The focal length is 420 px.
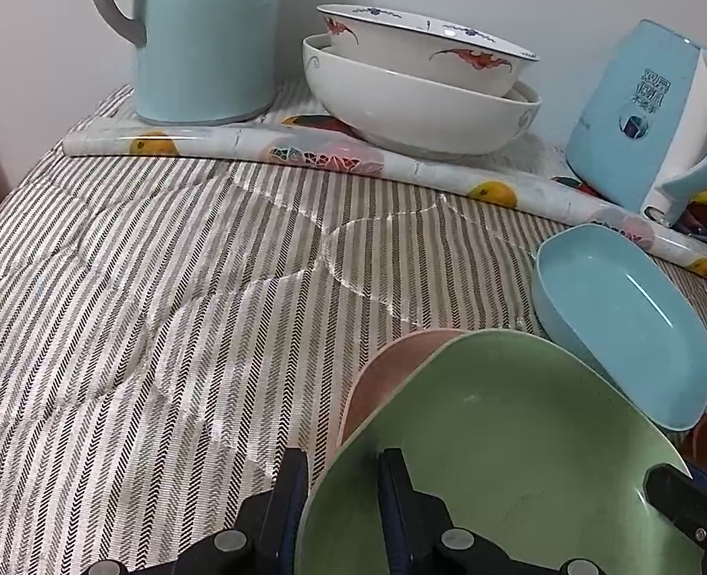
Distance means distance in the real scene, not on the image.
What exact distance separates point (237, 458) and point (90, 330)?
0.327 ft

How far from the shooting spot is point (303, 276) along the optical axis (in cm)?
21.6

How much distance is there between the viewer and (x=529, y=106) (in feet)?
0.828

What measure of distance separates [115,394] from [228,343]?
5.7 centimetres

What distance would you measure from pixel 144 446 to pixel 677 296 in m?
0.339

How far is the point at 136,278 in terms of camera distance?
0.654ft

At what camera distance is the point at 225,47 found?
0.882 feet

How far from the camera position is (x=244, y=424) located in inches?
6.19

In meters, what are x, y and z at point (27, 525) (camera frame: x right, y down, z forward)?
(-0.132, 0.088, 0.107)

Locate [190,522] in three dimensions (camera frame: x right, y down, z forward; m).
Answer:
(-0.060, 0.084, 0.126)

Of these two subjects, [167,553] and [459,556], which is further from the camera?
[167,553]

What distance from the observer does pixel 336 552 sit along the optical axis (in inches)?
4.02

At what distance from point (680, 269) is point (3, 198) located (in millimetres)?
889

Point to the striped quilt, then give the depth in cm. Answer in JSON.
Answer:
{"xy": [111, 306], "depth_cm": 18.6}

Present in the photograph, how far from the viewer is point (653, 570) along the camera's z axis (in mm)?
102

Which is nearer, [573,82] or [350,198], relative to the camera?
[350,198]

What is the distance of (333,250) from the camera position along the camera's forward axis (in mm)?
233

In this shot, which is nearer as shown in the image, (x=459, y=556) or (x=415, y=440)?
(x=459, y=556)
